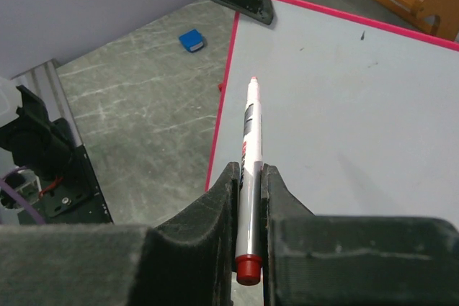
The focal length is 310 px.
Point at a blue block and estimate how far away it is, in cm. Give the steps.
Pixel: (190, 40)
Edge pixels: (182, 46), (202, 36)
Size in pixels = √((202 − 182)² + (46 − 36)²) = 22 px
Real size ≈ 4.9 cm
Depth = focal length × real size / size in pixels = 310 × 4.9 / 22 = 69.0 cm
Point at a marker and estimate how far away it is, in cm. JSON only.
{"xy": [251, 129], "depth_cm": 16.3}
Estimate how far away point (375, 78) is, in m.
0.28
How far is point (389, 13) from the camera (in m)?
0.67
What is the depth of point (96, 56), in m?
0.70
